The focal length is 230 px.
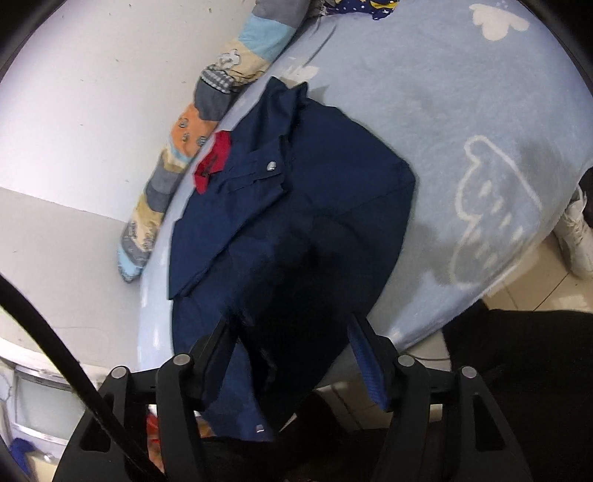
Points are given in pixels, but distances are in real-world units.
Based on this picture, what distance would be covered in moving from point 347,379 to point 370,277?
0.306 feet

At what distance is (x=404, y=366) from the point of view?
2.63 inches

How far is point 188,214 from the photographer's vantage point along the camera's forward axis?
21.56 inches

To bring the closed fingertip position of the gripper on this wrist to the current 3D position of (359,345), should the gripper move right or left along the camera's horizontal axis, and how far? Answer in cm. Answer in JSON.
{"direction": "right", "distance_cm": 2.8}

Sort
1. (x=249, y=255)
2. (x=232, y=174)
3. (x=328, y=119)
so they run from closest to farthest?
1. (x=328, y=119)
2. (x=249, y=255)
3. (x=232, y=174)

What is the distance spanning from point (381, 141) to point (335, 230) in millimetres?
96

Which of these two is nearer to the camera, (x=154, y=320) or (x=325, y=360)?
(x=325, y=360)

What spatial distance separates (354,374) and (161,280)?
75.8cm

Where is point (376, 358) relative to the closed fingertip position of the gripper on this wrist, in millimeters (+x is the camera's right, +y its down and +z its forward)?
(30, 2, -55)

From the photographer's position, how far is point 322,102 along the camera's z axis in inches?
10.60

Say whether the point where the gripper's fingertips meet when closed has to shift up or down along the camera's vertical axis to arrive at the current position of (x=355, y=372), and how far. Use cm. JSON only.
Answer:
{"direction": "down", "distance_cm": 6.5}

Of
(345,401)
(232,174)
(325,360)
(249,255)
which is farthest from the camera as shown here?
(345,401)

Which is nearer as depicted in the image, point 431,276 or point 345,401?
point 431,276

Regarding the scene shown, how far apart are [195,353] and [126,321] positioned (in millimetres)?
1354

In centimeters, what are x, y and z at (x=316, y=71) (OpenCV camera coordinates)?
(4.2, -32.5, 30.6)

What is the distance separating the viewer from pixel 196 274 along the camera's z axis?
16.08 inches

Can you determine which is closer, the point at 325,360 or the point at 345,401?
the point at 325,360

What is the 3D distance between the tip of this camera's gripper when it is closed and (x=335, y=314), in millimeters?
57

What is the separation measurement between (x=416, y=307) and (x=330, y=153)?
0.171m

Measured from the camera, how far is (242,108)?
543 millimetres

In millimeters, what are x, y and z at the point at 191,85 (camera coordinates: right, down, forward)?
(-553, -922, 892)

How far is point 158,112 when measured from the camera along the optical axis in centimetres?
93.4

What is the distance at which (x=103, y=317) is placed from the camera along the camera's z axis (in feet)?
3.004

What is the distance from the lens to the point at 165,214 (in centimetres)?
93.2

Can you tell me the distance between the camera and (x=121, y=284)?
43.96 inches

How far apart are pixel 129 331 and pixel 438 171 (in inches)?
56.34

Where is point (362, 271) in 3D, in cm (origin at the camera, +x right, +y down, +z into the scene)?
(5.5, 1.3, 17.5)
